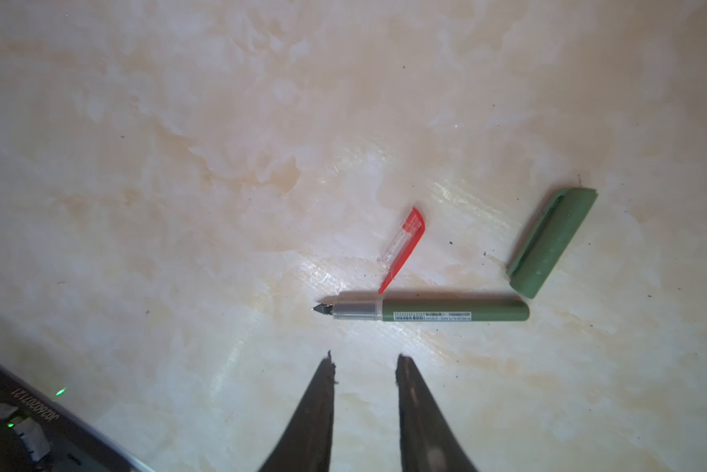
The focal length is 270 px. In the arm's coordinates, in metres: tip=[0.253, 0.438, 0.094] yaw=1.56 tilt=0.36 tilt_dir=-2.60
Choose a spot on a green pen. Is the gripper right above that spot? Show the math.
Green pen: pixel (431, 312)
Going straight down, the gripper lands at: (384, 286)
Gap right in the image ≈ 0.027 m
Gap up in the image ≈ -0.011 m
Image right, in the arm's axes = (cos(yaw), sin(yaw)) = (cos(1.56), sin(1.56)) = (0.011, 1.000)
Image up, in the arm's axes = (-sin(yaw), cos(yaw)) = (-1.000, 0.011)
Move = gap right × image right + gap up × image up = 0.027 × (0.011, 1.000) + (-0.011) × (-1.000, 0.011) = (0.011, 0.027) m
Goal = tip + move = (0.253, 0.438) + (0.011, 0.027) = (0.264, 0.465) m
Distance to move = √(0.011² + 0.027²) = 0.029 m
Lined up (within 0.02 m)? 0.029 ≥ 0.02, so no
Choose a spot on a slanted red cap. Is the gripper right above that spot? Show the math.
Slanted red cap: pixel (402, 247)
Going straight down, the gripper lands at: (384, 286)
Gap right in the image ≈ 0.010 m
Gap up in the image ≈ 0.022 m
Image right, in the arm's axes = (cos(yaw), sin(yaw)) = (cos(1.56), sin(1.56)) = (0.011, 1.000)
Image up, in the arm's axes = (-sin(yaw), cos(yaw)) = (-1.000, 0.011)
Move = gap right × image right + gap up × image up = 0.010 × (0.011, 1.000) + 0.022 × (-1.000, 0.011) = (-0.022, 0.010) m
Goal = tip + move = (0.253, 0.438) + (-0.022, 0.010) = (0.231, 0.448) m
Distance to move = √((-0.022)² + 0.010²) = 0.024 m
Lined up (within 0.02 m)? 0.024 ≥ 0.02, so no
